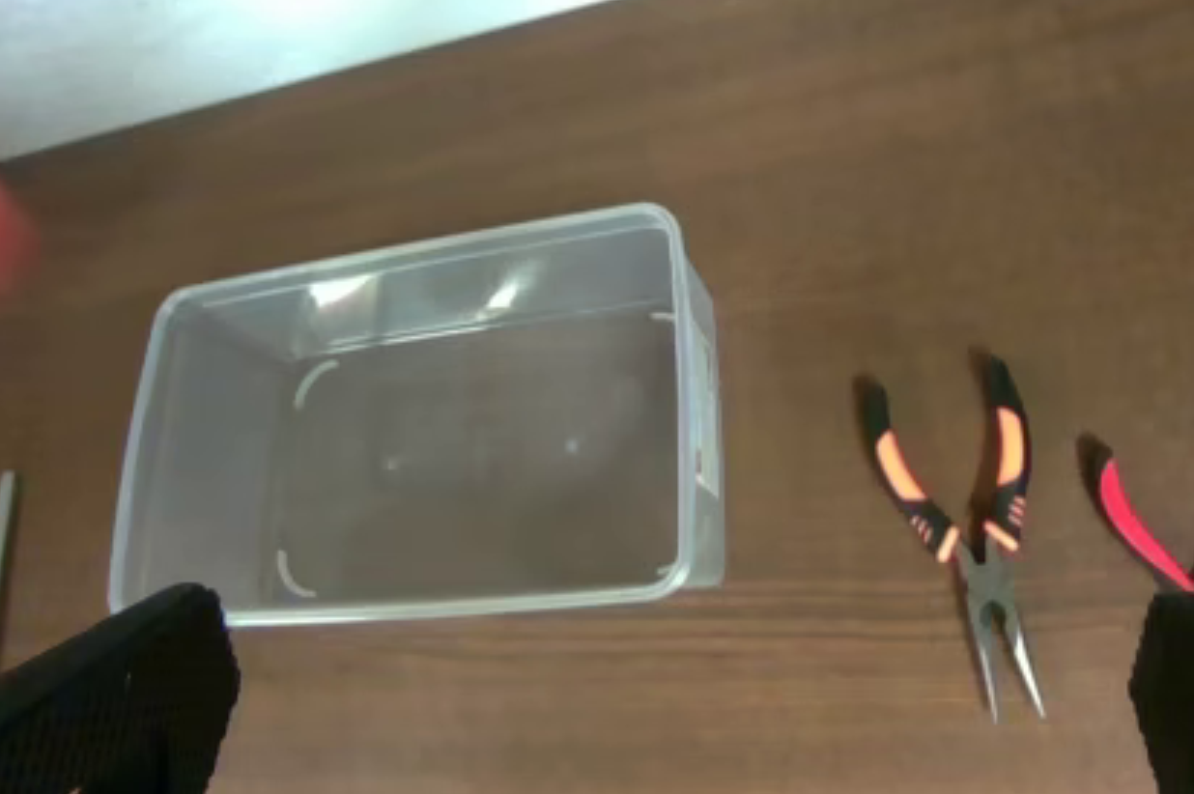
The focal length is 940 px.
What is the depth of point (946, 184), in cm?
52.2
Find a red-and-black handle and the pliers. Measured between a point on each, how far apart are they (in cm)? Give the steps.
Red-and-black handle: pixel (917, 508), depth: about 45.0 cm
Pliers: pixel (989, 543), depth: about 43.8 cm
Difference across the image: about 3.4 cm
Depth difference = 45.0 - 43.8 = 1.2 cm
Total distance = sqrt(difference across the image^2 + depth difference^2) = sqrt(3.4^2 + 1.2^2) = 3.6 cm
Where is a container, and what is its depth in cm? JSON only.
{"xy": [430, 424], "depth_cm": 56.9}
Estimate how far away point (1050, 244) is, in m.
0.492
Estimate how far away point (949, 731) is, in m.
0.428
